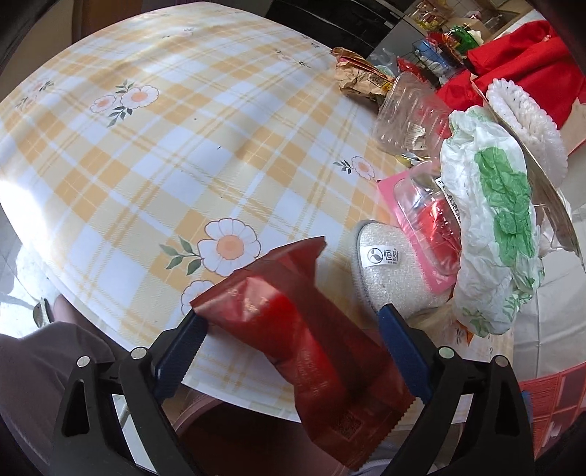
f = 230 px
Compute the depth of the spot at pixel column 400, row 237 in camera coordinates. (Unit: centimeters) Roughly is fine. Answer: 19 cm
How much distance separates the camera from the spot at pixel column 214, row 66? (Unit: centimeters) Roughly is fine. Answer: 19 cm
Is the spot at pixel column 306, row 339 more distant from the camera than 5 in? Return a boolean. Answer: false
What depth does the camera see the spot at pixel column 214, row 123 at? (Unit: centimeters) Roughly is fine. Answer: 17 cm
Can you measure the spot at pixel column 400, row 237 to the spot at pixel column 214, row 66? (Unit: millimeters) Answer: 276 mm
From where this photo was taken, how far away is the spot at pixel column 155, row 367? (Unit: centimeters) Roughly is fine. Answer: 6 cm
